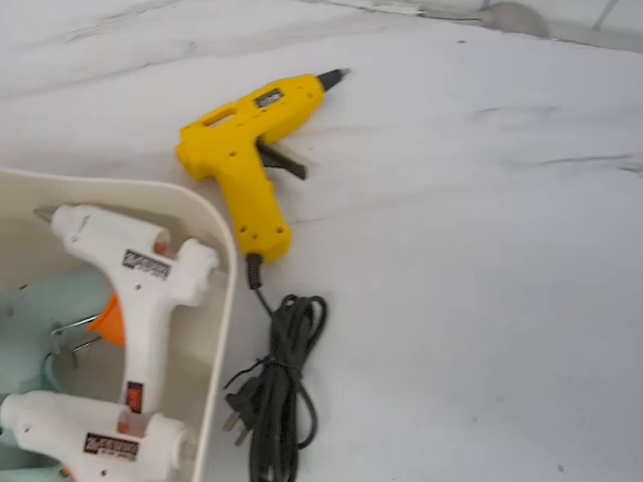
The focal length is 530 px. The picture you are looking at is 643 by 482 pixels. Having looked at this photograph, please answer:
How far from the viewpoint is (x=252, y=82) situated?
0.431 meters

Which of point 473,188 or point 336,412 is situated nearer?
point 336,412

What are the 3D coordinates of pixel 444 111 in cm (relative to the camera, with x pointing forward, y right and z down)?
(42.8, 8.0, -8.5)

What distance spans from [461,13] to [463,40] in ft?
0.108

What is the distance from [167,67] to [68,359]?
245mm

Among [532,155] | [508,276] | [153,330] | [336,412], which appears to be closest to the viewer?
[153,330]

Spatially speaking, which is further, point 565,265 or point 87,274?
point 565,265

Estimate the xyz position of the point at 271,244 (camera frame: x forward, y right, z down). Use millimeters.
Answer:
(339, -34, 2)

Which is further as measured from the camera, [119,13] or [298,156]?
[119,13]

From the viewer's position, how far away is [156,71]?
43.0 cm

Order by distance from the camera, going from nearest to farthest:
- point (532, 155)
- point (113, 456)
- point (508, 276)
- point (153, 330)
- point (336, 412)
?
point (113, 456) → point (153, 330) → point (336, 412) → point (508, 276) → point (532, 155)

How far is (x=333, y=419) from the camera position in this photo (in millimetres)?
316

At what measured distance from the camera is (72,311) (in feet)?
0.934

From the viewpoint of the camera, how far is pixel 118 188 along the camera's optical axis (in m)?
0.289

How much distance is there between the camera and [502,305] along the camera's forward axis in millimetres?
360

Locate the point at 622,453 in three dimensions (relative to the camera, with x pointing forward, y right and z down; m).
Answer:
(0.328, 0.152, 0.107)

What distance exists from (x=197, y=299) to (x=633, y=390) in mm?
246

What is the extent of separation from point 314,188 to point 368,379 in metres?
0.130

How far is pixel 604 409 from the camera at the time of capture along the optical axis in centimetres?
33.8

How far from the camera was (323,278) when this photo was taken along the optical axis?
35.7 centimetres

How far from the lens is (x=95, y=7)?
0.459 meters

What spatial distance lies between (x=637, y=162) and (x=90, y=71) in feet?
1.313

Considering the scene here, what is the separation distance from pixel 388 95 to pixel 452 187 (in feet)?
0.278
